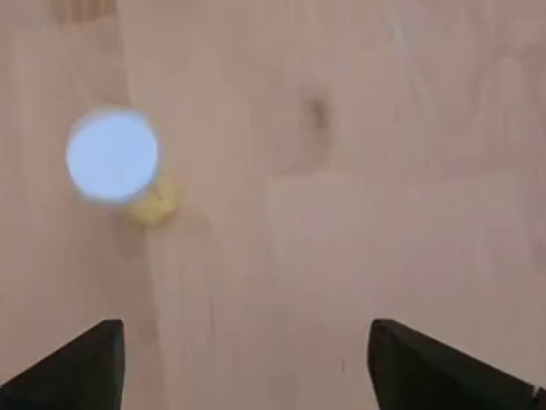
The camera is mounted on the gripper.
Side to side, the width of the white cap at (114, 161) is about 0.025 meters.
